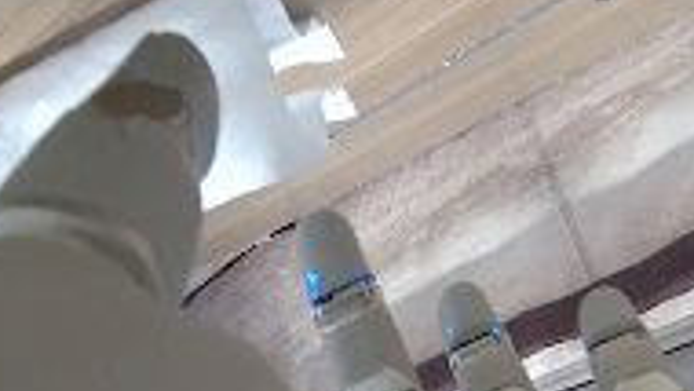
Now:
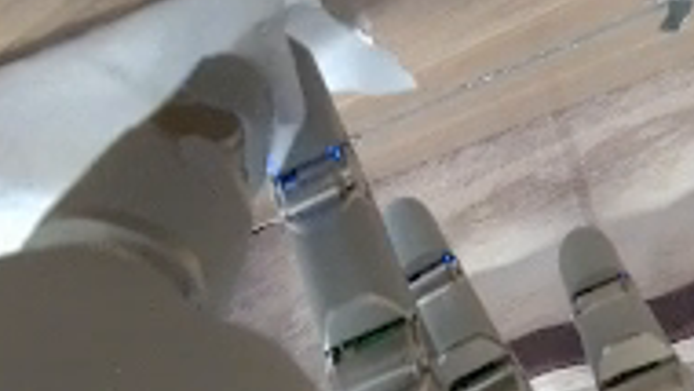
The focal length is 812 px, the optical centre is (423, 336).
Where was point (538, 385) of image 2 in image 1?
[531, 366]
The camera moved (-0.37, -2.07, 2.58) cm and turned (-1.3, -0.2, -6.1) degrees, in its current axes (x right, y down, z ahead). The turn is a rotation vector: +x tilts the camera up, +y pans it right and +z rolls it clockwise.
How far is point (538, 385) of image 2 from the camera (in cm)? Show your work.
Same point in image 1: (531, 366)
Lens distortion: small
Corrected for the turn = (531, 366) rotated by (1.3, 0.2, 6.1) degrees = (531, 359)
Disparity in y = 359 − 385 = -26 px
Pixels from centre = 359 − 336 = 23 px
Depth = (focal length × move down − pixels from centre × move ahead) / disparity = (812 × (-2.07) − 23 × 2.58) / (-26) = (-1680.84 − 59.34) / (-26) = -1740.18 / (-26) = 66.9 cm
